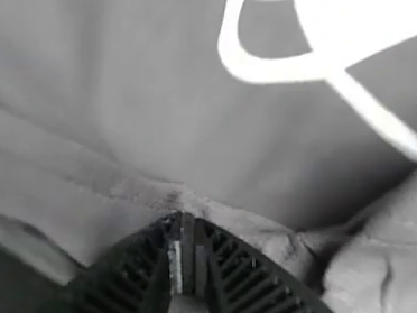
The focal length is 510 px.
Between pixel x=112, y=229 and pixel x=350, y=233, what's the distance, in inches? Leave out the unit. 3
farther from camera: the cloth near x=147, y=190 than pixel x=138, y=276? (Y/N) Y
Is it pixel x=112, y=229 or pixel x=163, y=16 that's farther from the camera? pixel x=112, y=229
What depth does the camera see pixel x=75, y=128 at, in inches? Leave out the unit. 6
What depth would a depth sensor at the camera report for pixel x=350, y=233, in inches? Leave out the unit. 6
